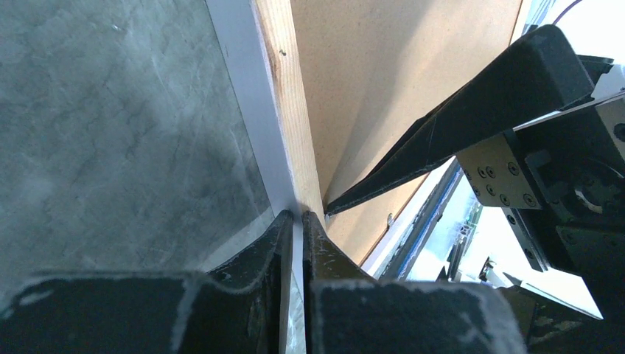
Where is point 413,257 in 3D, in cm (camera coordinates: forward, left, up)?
(45.8, -14.6, -11.3)

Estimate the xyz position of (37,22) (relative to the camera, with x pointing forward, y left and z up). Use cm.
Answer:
(6.8, 5.9, 3.4)

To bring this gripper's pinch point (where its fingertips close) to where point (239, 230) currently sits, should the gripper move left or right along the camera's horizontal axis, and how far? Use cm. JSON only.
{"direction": "left", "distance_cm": 2.7}

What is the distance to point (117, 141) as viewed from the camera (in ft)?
0.29

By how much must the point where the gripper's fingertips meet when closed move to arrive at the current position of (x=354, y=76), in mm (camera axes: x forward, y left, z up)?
(13, -28, 70)

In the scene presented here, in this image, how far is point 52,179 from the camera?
0.08 m

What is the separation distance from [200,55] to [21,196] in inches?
2.38

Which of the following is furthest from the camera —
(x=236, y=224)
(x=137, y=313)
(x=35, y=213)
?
(x=236, y=224)

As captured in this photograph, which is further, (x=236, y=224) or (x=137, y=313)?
(x=236, y=224)

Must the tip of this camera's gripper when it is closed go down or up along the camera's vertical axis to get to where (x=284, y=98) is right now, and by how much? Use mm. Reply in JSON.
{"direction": "up", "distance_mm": 45}

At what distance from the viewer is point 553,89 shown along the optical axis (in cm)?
8.7

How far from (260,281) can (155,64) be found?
0.222 feet

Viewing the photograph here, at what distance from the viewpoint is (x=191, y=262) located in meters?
0.13

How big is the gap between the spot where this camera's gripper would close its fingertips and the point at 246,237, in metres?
0.03

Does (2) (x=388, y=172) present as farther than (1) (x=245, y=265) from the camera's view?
Yes

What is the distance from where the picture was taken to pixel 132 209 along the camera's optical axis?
10.0 centimetres

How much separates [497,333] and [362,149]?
172 mm

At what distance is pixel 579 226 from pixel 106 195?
168 mm

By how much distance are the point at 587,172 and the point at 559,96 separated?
0.188 feet

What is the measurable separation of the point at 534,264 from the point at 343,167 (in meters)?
0.11

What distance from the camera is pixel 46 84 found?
2.86 inches

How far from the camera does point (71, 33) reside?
0.07 metres

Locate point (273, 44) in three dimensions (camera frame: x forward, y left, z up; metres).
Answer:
(0.096, 0.012, 0.041)

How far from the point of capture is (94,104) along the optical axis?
82 mm

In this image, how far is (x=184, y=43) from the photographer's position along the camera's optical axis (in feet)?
0.31

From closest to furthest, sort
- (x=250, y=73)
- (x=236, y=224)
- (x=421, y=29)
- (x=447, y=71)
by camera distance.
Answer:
(x=250, y=73) → (x=236, y=224) → (x=421, y=29) → (x=447, y=71)

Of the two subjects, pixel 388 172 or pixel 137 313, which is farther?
pixel 388 172
